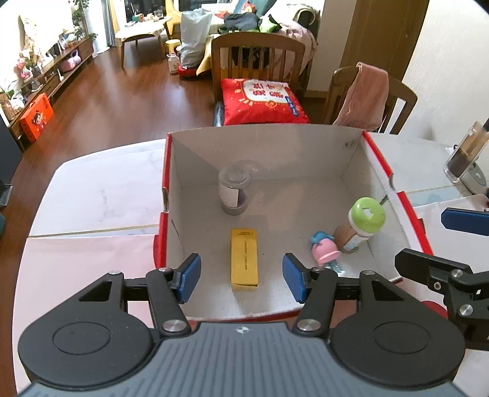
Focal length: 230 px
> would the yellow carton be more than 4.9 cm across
nope
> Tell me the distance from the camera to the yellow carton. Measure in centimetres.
25.3 cm
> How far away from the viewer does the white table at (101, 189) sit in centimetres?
34.0 cm
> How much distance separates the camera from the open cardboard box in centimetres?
32.5 cm
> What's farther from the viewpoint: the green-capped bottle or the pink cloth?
the pink cloth
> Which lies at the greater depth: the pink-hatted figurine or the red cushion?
the red cushion
